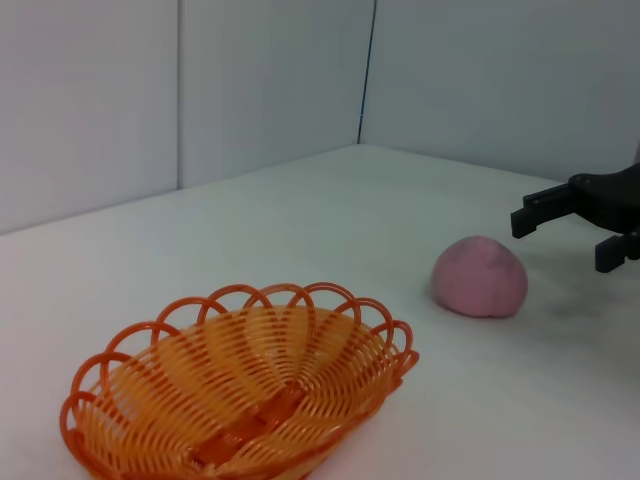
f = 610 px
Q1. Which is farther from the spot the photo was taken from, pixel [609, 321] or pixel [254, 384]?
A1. pixel [609, 321]

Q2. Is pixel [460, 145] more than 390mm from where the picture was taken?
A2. yes

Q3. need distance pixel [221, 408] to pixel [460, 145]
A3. 649mm

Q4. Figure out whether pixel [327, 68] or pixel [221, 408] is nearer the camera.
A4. pixel [221, 408]

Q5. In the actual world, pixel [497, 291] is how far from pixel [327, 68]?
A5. 475mm

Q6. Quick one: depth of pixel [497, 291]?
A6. 403mm

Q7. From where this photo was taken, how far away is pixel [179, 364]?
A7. 295mm

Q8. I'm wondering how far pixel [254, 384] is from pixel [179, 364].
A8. 39mm

